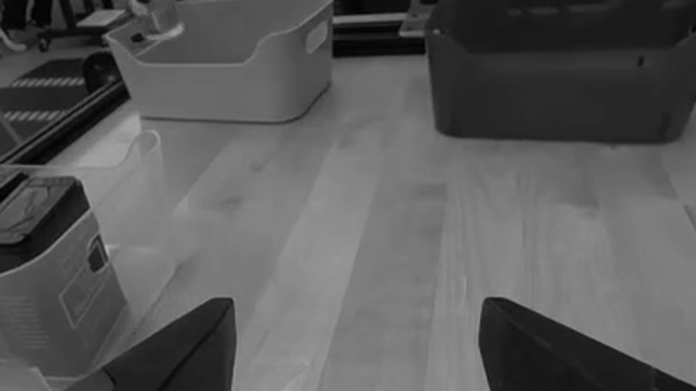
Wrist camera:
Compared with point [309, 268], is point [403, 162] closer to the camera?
no

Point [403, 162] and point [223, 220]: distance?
Estimated: 142 mm.

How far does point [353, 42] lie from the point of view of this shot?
Looks like 663 mm.

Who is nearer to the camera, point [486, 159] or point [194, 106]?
Point [486, 159].

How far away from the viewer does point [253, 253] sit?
346 mm.

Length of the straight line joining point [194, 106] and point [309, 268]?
About 260 mm, straight-line.

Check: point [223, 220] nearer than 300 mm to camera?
no

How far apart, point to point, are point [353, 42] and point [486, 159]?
~296 mm

